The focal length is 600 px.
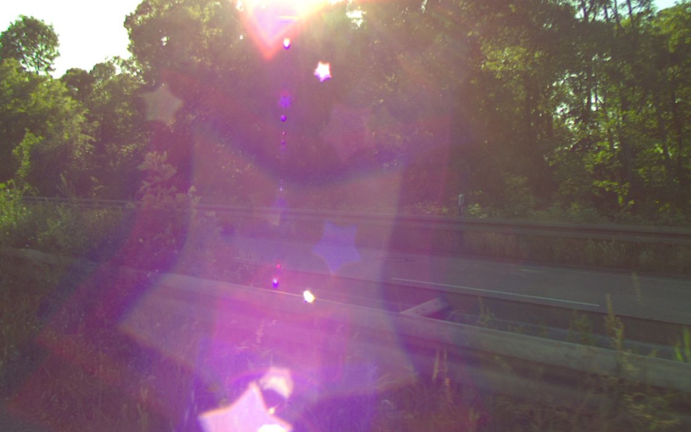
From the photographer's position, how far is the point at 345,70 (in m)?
21.6

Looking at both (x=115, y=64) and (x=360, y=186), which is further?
(x=115, y=64)

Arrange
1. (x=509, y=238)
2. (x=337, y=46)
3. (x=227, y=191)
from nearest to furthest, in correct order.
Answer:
1. (x=509, y=238)
2. (x=337, y=46)
3. (x=227, y=191)

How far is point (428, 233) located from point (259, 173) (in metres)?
12.0

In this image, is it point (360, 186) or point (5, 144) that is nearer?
point (360, 186)

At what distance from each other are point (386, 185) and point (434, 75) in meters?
13.5

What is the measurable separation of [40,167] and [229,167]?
1433cm

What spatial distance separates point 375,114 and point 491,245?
8271 millimetres

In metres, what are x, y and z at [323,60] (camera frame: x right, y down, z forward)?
(-0.79, -5.36, 21.02)

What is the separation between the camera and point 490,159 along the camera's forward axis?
2792cm

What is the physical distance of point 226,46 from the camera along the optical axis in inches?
858

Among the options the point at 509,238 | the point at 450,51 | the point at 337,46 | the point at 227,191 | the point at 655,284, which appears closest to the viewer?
the point at 655,284

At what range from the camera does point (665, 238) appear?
11637 millimetres

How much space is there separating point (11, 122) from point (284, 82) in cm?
2674

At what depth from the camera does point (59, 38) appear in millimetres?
59635

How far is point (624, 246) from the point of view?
12.0 m

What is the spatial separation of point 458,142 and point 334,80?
450 inches

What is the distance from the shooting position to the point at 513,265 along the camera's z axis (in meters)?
12.1

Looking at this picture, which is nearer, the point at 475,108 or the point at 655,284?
the point at 655,284

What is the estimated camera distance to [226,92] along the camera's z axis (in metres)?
20.8

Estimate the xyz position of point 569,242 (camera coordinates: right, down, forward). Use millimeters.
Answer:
(4401, 480, 12666)

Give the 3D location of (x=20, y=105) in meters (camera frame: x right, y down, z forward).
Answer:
(-22.14, -7.25, 38.41)

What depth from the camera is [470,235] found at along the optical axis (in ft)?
45.4
